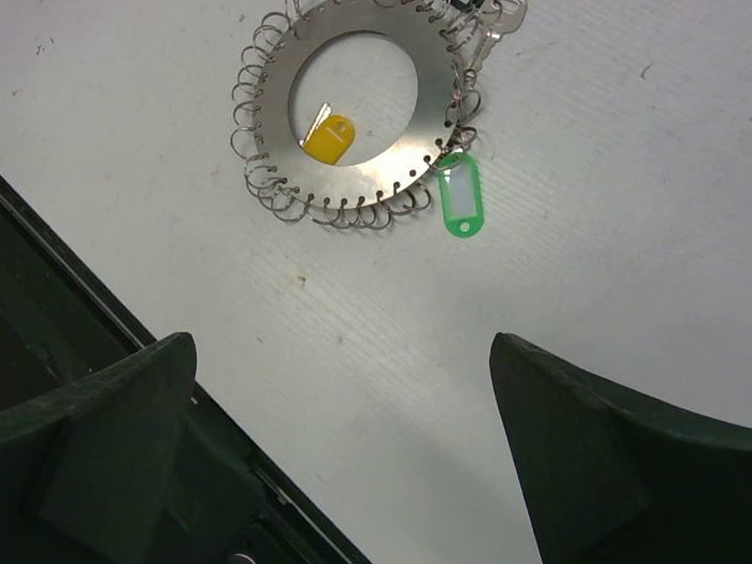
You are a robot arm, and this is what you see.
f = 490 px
Horizontally, the gripper falls on this side of the green-tagged key in the photo: left
Carrying the green-tagged key to the yellow tag means a horizontal move to the left in the frame.
